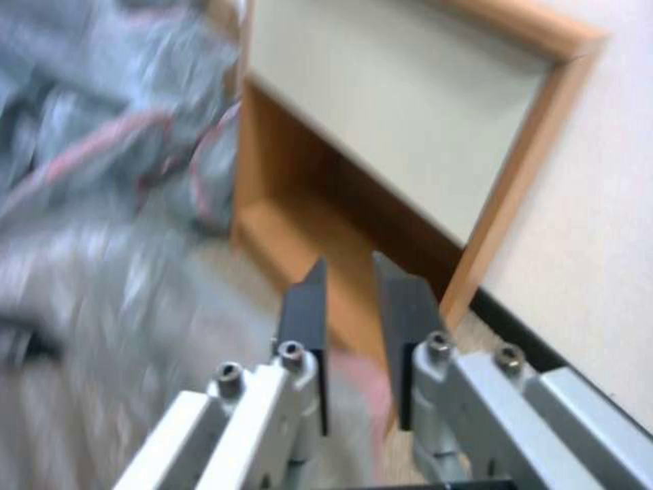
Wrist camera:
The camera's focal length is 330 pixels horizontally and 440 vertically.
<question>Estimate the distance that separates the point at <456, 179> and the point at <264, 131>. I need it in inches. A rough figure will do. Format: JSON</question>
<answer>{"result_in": 14}</answer>
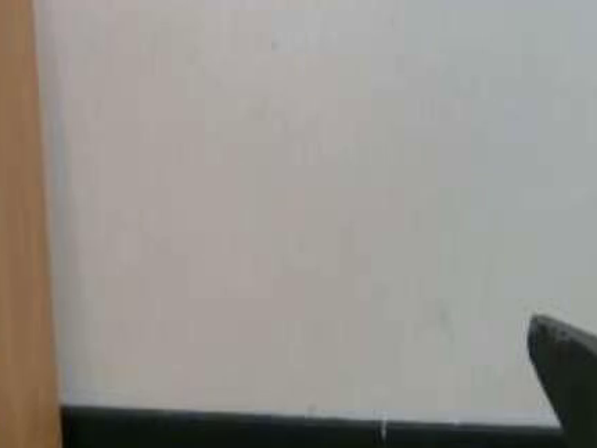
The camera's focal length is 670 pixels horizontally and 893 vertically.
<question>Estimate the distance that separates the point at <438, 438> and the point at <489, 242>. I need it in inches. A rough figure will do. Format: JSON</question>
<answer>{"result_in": 7}</answer>
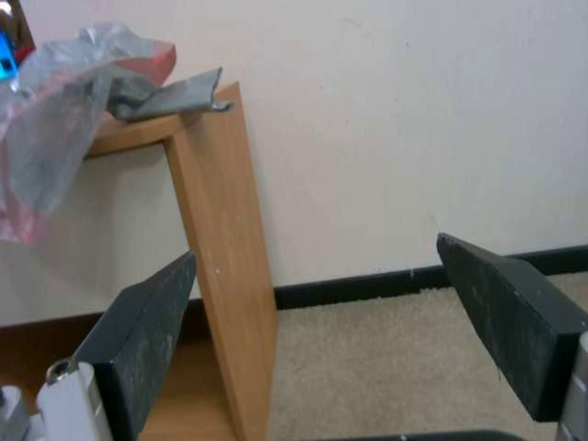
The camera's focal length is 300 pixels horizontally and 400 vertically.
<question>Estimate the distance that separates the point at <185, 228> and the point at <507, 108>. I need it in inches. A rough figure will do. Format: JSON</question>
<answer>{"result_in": 28}</answer>
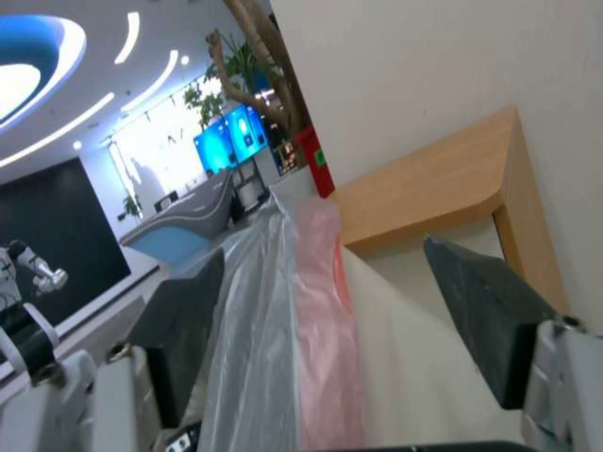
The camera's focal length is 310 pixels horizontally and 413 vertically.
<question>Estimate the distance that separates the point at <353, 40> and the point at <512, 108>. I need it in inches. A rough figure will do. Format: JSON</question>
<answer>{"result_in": 13}</answer>
